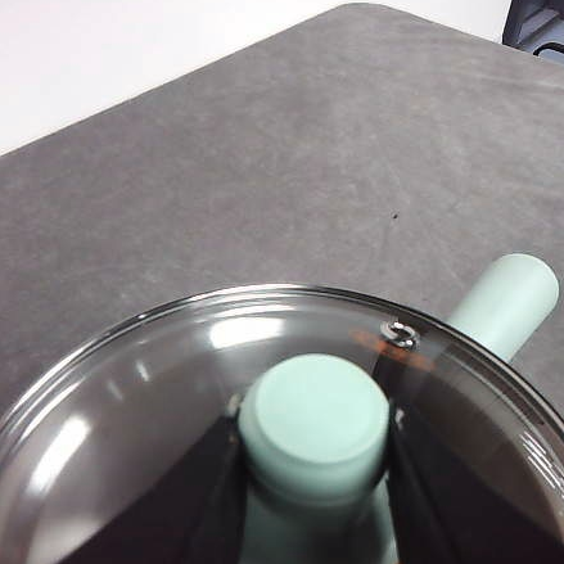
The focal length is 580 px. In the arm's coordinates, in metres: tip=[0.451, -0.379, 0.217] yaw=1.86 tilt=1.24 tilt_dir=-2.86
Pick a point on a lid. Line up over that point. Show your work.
Lid: at (120, 409)
Going straight down, the gripper lands at: (321, 420)
Gap right in the picture ≈ -0.059 m
Gap up in the picture ≈ 0.034 m
Picture right, in the arm's axes = (cos(yaw), sin(yaw)) = (cos(1.86), sin(1.86)) = (-0.285, 0.958)
Picture up, in the arm's axes = (-sin(yaw), cos(yaw)) = (-0.958, -0.285)
Move = gap right × picture right + gap up × picture up = -0.059 × (-0.285, 0.958) + 0.034 × (-0.958, -0.285) = (-0.016, -0.066) m
Goal = tip + move = (0.451, -0.379) + (-0.016, -0.066) = (0.435, -0.445) m
Distance to move = √((-0.016)² + (-0.066)²) = 0.068 m
Lined up before the move (within 0.02 m)? 0.068 ≥ 0.02, so no
